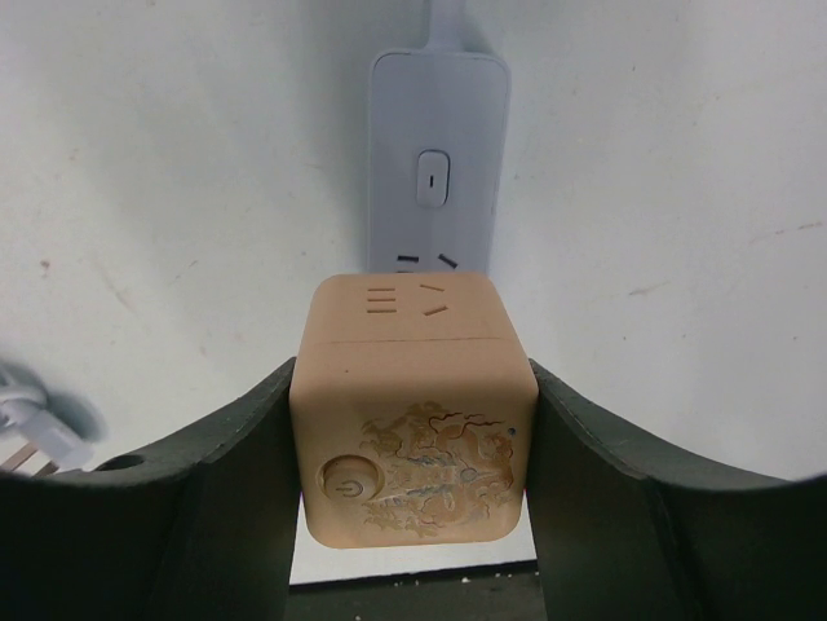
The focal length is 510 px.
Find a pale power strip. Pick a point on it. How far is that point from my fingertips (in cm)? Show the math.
Where the fingertips would meet: pixel (415, 371), depth: about 14.9 cm
Pale power strip: pixel (437, 155), depth: about 18.6 cm
Ahead = object depth - fingertip depth = 18.6 - 14.9 = 3.7 cm
Right of the fingertips: about 0.8 cm
Down from the fingertips: about -7.5 cm
Distance = sqrt(ahead^2 + right^2 + down^2) = sqrt(3.7^2 + 0.8^2 + (-7.5)^2) = 8.4 cm
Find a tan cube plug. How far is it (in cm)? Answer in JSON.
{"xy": [411, 390], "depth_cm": 11.1}
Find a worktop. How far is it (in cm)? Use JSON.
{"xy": [155, 155], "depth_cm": 19.6}
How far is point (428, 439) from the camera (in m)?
0.115
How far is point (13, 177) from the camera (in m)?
0.206
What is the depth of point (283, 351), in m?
0.236
